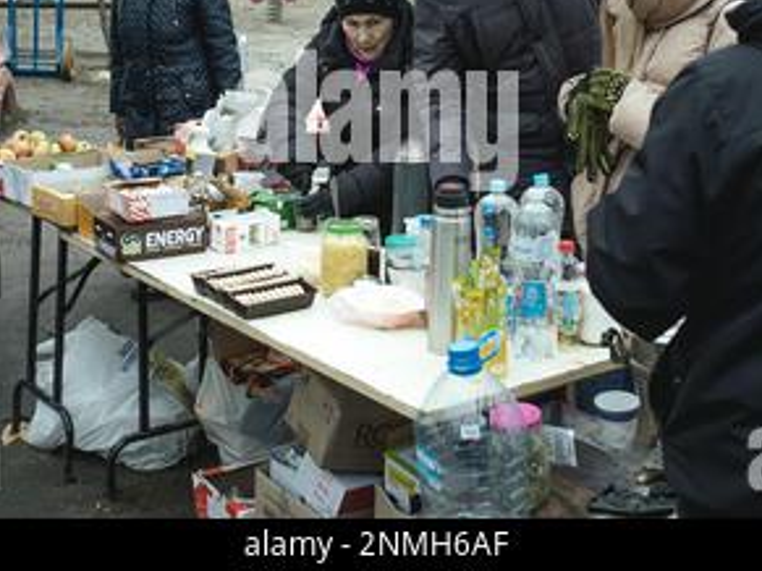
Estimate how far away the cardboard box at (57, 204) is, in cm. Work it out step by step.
Edge pixels: (30, 205), (79, 205)
Actual span ≈ 15.2 cm
Apparent span = 79 - 30 = 49 px
Focal length ≈ 1270 px
Depth = focal length * actual span / apparent span = 1270 * 15.2 / 49 = 394.0 cm
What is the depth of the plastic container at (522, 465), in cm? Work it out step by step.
Edge pixels: (513, 400), (528, 516)
Actual span ≈ 24.2 cm
Apparent span = sqrt((528 - 513)^2 + (516 - 400)^2) = 117 px
Depth = focal length * actual span / apparent span = 1270 * 24.2 / 117 = 262.7 cm
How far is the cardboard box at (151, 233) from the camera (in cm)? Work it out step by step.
Edge pixels: (94, 236), (209, 235)
Actual span ≈ 33.0 cm
Apparent span = sqrt((209 - 94)^2 + (236 - 235)^2) = 115 px
Depth = focal length * actual span / apparent span = 1270 * 33.0 / 115 = 364.4 cm
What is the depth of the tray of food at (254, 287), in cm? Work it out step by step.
Edge pixels: (200, 294), (307, 281)
Actual span ≈ 27.4 cm
Apparent span = sqrt((307 - 200)^2 + (294 - 281)^2) = 108 px
Depth = focal length * actual span / apparent span = 1270 * 27.4 / 108 = 322.2 cm
